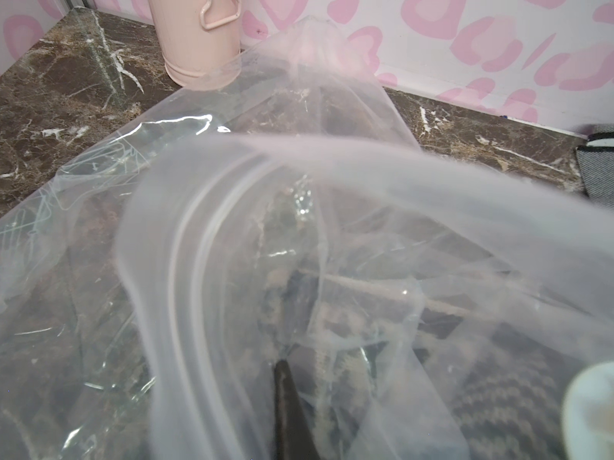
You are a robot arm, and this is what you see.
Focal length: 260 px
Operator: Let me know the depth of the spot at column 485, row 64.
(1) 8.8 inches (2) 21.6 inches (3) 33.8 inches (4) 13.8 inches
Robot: (4) 13.8 inches
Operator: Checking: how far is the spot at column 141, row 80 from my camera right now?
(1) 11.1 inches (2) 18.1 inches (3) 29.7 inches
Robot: (1) 11.1 inches
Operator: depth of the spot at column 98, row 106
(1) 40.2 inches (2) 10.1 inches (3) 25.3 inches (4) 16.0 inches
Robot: (2) 10.1 inches
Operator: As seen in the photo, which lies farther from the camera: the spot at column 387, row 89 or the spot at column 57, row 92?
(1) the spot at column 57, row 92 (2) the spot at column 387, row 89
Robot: (2) the spot at column 387, row 89
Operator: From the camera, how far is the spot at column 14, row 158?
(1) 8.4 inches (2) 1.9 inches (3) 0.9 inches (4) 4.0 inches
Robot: (1) 8.4 inches
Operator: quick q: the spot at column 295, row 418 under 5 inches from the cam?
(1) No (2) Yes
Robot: (2) Yes
